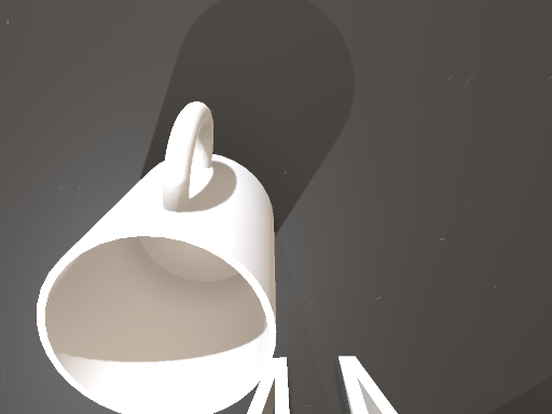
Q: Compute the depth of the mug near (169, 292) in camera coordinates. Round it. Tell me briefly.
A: Maybe 24 cm.
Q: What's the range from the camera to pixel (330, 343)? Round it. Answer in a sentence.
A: It's 29 cm away.
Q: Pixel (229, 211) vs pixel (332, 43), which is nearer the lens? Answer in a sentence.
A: Pixel (229, 211) is nearer the lens.
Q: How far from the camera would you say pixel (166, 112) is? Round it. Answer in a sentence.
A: The depth is 22 cm.
